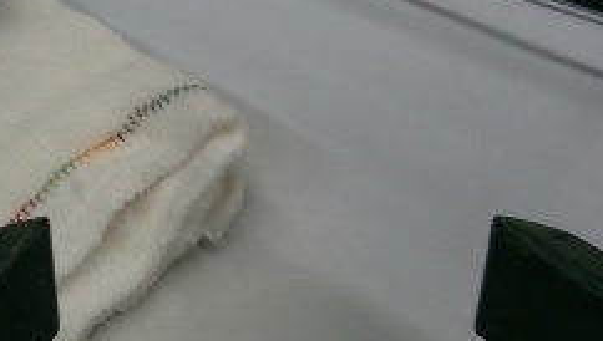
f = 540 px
How far back from the spot at (504, 227) is the spot at (370, 115) along the optical axis (meters)?
Answer: Around 0.083 m
camera distance: the spot at (237, 70) less than the spot at (113, 225)? Reply YES or NO.
Answer: NO
Depth estimate for the spot at (474, 103), please. [meters]
Answer: Around 0.178 m
How much more depth does the spot at (292, 140) have than the spot at (63, 260) (meters)?
Answer: Around 0.031 m
Give the 3D distance separating the spot at (504, 227) and the spot at (292, 140). [meters]
Answer: Around 0.089 m
Please compute the straight-line distance between the spot at (370, 115) and the spot at (474, 103). [meters]
Answer: Around 0.031 m
